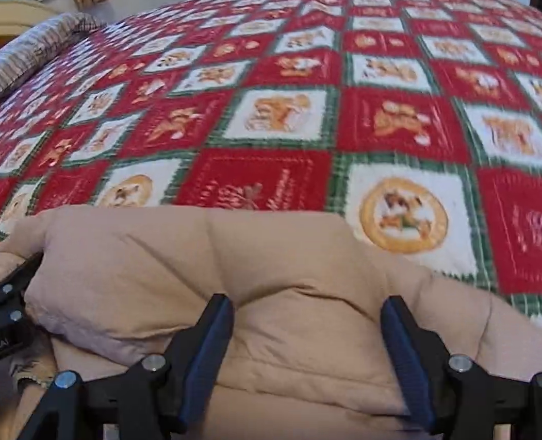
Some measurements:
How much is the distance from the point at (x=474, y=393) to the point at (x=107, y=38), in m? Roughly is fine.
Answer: 1.04
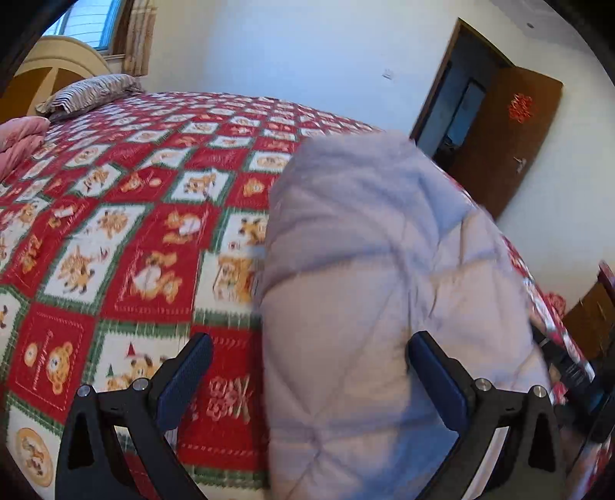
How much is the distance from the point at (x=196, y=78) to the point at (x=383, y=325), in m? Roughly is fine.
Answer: 1.95
